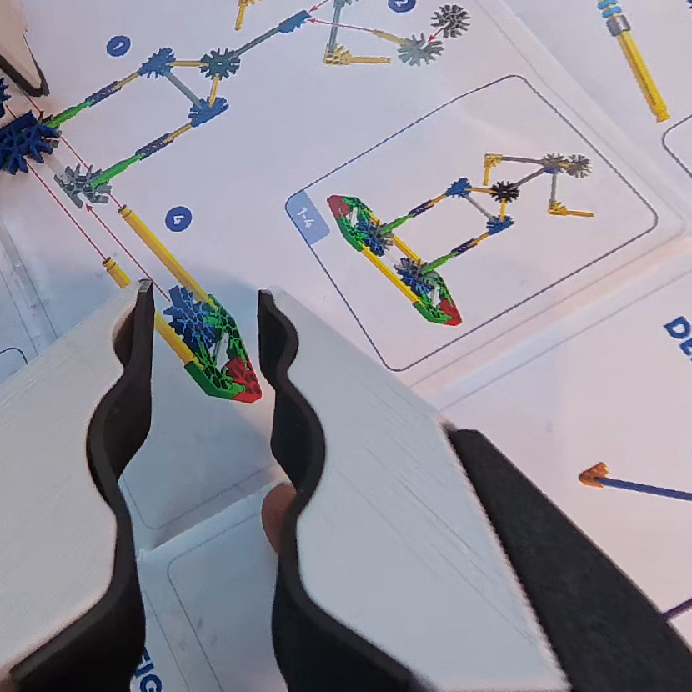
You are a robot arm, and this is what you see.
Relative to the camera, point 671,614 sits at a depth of 144 millimetres.
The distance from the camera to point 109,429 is 93 millimetres.
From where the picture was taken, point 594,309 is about 162 millimetres away.
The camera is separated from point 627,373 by 158 millimetres.
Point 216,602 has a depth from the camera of 141 millimetres.
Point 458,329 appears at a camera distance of 160 millimetres.
